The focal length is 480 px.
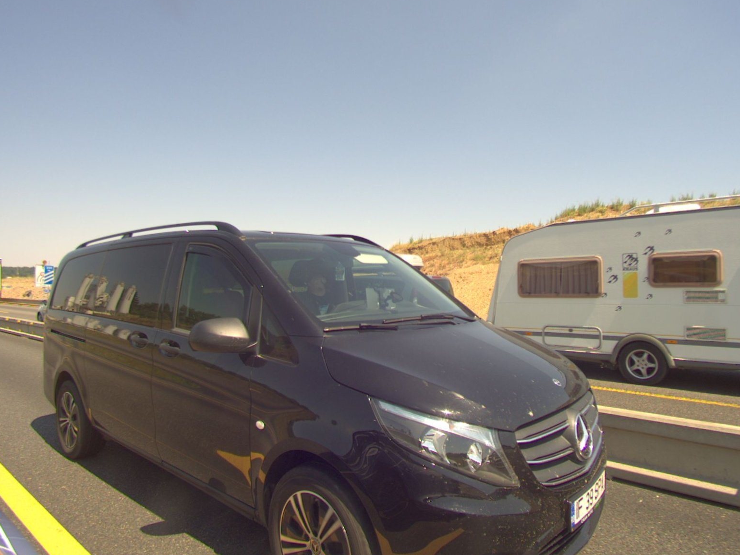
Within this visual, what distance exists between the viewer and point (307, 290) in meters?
4.52

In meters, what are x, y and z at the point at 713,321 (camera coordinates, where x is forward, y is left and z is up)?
(6.35, -4.56, -0.57)

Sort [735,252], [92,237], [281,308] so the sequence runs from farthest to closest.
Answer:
[735,252], [92,237], [281,308]

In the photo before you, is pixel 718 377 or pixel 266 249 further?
pixel 718 377

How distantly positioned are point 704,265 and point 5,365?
39.8ft

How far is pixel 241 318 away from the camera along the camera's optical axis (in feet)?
15.6

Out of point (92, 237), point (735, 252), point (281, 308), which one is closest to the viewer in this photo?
point (281, 308)

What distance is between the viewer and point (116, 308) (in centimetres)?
425

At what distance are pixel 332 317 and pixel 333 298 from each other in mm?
470

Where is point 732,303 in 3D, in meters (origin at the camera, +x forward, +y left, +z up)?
(6.20, -4.70, -0.33)

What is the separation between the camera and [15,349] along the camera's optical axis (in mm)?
11826

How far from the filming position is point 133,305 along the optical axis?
357cm

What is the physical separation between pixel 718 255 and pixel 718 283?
0.37 m

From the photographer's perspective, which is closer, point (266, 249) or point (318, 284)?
point (318, 284)

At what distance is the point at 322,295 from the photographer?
4459mm

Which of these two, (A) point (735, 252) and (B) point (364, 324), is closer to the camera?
(B) point (364, 324)

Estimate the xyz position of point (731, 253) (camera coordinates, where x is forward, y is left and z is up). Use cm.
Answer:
(621, -469, 31)

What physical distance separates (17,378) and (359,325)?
283 inches

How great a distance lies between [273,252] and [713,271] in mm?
5758

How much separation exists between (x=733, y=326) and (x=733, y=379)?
665mm

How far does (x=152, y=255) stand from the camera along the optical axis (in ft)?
12.6

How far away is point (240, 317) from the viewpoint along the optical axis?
4.73 m

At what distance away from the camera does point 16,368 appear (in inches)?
355
